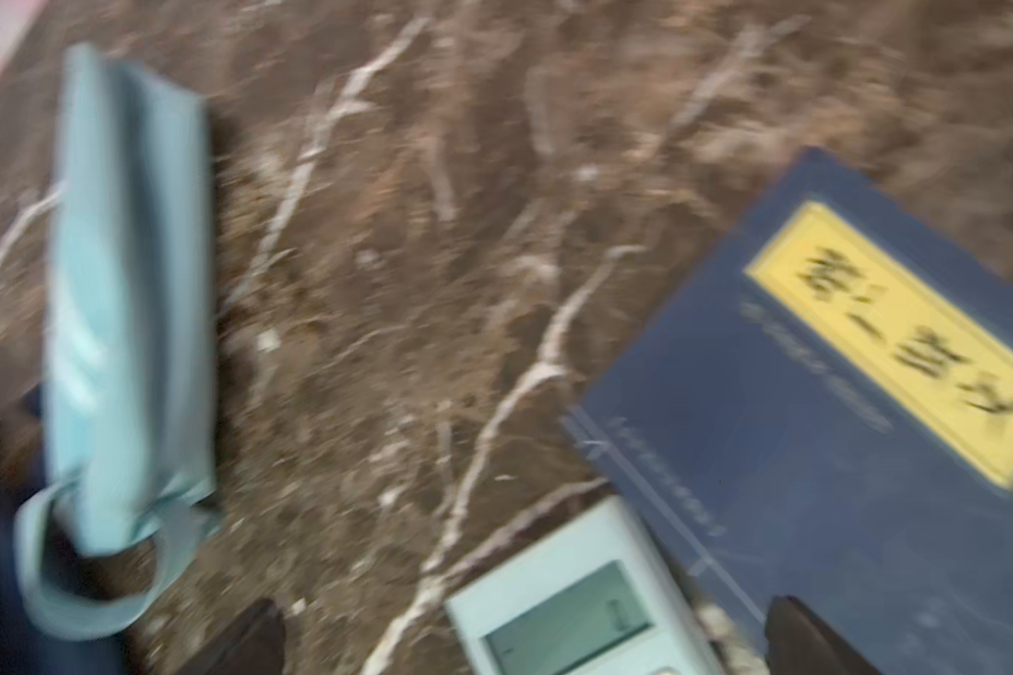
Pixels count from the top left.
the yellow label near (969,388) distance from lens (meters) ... 0.15
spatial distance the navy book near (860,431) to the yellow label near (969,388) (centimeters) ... 3
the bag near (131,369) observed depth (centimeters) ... 21
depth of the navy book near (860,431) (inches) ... 6
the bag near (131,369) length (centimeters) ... 25
